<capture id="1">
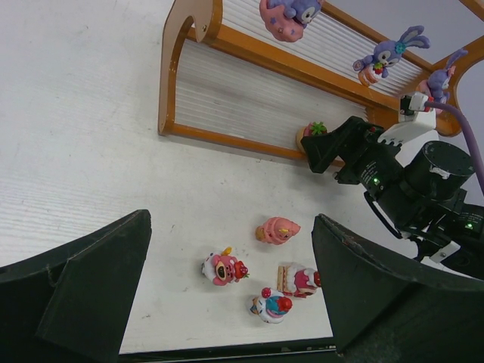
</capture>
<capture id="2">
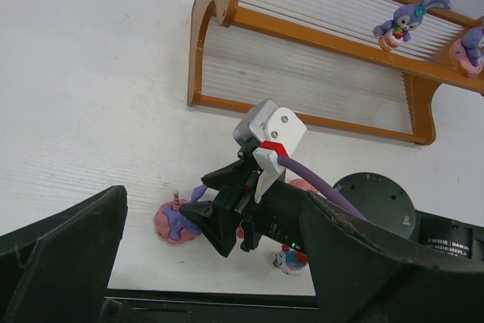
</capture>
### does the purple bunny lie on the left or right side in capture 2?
Right

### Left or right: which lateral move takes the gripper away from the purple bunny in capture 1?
Left

